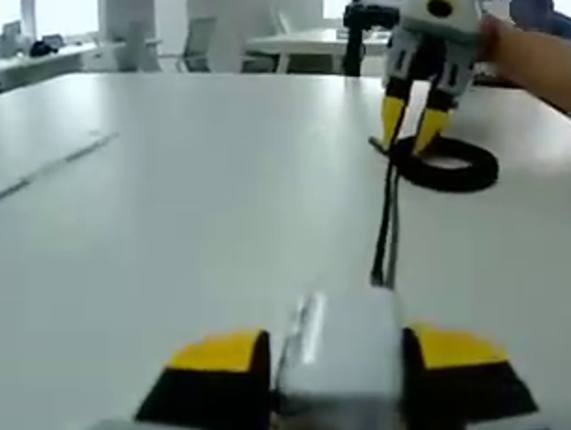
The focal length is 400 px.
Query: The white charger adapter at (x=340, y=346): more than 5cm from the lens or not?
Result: yes
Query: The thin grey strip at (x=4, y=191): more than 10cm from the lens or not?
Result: yes
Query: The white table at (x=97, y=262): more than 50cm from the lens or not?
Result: no
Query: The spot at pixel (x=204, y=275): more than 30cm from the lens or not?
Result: no
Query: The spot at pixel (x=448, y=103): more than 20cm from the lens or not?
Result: yes
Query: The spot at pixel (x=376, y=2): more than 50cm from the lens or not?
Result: yes
